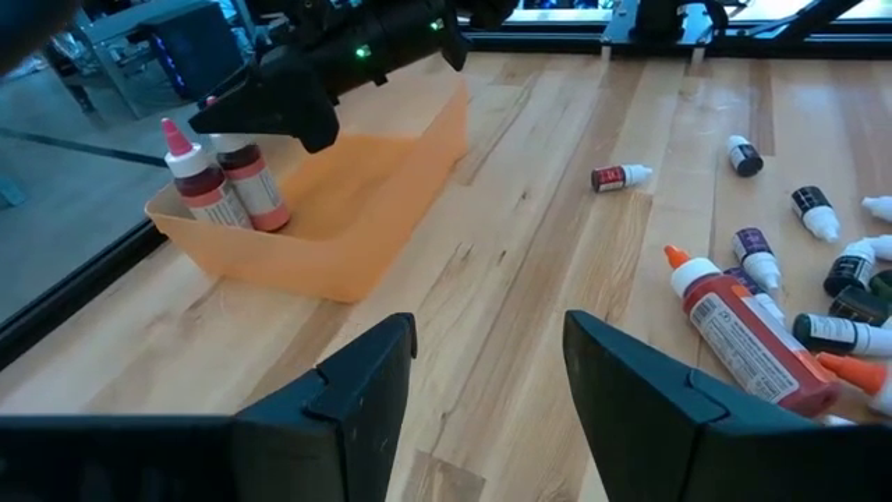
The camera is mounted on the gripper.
[request] How far should I advance the hand so its fingertips are level with the orange-capped red bottle located at column 778, row 374? Use a full sentence.
[reply] The forward distance from the fingertips along the gripper's pointing direction to the orange-capped red bottle located at column 778, row 374 is 85 mm.
[request] In the left-right direction, how far is the orange tray located at column 360, row 188 from the fingers? Use a full sentence.
[reply] The off-center distance of the orange tray located at column 360, row 188 from the gripper centerline is 97 mm left.
[request] would 300 mm of forward travel leave the gripper short of the pink-tipped bottle located at column 205, row 190
(Y/N)
[reply] N.
[request] How far must I translate sideways so my jaws align with the orange-capped red bottle located at column 778, row 374? Use a full sentence.
[reply] The horizontal offset in the image from the tool tip to the orange-capped red bottle located at column 778, row 374 is 147 mm right.
[request] How far to go forward till I'm level with the orange tray located at column 360, row 188? Use a full sentence.
[reply] The fingertips would draw level with the orange tray located at column 360, row 188 after a forward move of 336 mm.
[request] Please say whether the pink-tipped bottle located at column 205, row 190 lies to the right of the robot's hand. (Y/N)
[reply] N.
